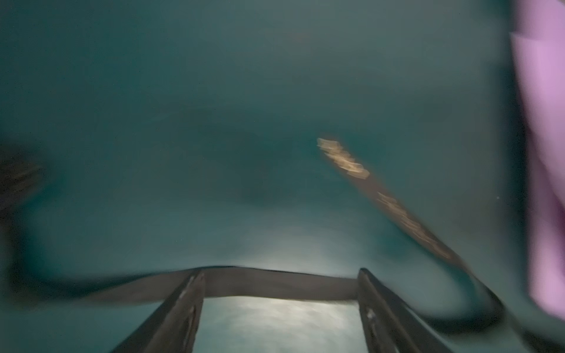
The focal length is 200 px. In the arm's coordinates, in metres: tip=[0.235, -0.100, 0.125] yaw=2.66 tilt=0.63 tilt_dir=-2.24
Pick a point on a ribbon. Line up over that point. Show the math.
Ribbon: pixel (275, 284)
Going straight down, the gripper lands at: (263, 241)
Offset right in the picture ≈ 0.013 m
Offset up in the picture ≈ -0.040 m
Picture right, in the arm's axes = (cos(yaw), sin(yaw)) = (cos(2.66), sin(2.66)) = (-0.886, 0.463)
Picture up, in the arm's axes = (-sin(yaw), cos(yaw)) = (-0.463, -0.886)
Move = offset right × picture right + offset up × picture up = 0.013 × (-0.886, 0.463) + (-0.040) × (-0.463, -0.886) = (0.007, 0.041) m
Goal = tip + move = (0.235, -0.100) + (0.007, 0.041) = (0.242, -0.059) m
Distance to move = √(0.007² + 0.041²) = 0.042 m
Lined up already (within 0.02 m)? 0.042 ≥ 0.02, so no
